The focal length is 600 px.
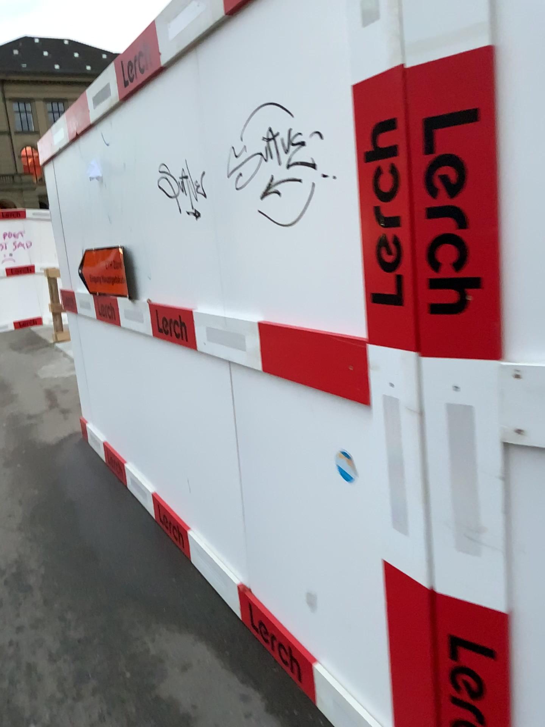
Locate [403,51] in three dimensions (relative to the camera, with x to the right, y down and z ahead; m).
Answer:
(0.23, -0.52, 1.04)

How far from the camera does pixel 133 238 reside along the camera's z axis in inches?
105

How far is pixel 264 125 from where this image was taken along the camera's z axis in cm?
152

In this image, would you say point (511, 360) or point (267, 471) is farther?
point (267, 471)

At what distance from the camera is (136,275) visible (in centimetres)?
274

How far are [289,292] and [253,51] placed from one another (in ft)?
1.98

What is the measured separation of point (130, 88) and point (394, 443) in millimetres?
1755

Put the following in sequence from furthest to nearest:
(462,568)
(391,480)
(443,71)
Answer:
(391,480)
(462,568)
(443,71)

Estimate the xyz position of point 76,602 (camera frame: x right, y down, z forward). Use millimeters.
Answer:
(-782, 990, 2420)

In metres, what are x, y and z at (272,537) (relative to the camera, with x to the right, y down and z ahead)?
(0.00, 0.58, 1.92)

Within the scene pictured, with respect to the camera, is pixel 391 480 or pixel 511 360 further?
pixel 391 480

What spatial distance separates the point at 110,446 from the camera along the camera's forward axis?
380 centimetres

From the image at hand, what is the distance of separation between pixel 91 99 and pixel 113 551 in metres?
2.13

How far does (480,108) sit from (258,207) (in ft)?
2.45

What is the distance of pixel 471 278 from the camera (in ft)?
3.45

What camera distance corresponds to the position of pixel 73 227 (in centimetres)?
383

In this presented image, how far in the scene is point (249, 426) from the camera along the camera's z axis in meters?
1.92

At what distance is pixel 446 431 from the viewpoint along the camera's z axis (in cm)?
114

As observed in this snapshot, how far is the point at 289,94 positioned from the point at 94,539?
7.61 ft

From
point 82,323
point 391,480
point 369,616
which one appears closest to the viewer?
point 391,480

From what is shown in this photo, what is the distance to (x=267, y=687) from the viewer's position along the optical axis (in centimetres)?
188

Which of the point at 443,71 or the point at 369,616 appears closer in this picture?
the point at 443,71

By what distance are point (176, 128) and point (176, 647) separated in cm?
177
